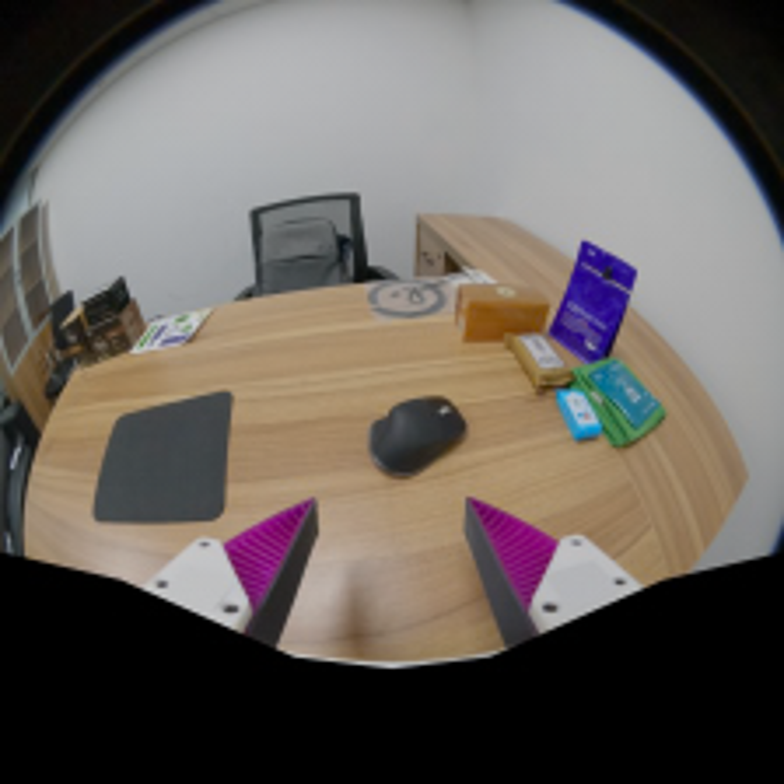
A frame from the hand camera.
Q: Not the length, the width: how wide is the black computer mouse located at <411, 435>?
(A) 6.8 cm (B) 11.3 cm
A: A
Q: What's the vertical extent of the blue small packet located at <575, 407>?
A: 2.4 cm.
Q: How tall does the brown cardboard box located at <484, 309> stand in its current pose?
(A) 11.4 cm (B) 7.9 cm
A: B
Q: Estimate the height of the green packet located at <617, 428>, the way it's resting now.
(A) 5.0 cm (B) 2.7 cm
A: B
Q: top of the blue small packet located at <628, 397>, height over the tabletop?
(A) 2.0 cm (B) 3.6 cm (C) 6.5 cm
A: B
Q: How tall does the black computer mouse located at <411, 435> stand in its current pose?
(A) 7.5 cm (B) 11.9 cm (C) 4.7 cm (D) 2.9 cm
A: C
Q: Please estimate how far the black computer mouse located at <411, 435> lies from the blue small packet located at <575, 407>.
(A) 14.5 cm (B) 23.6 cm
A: B
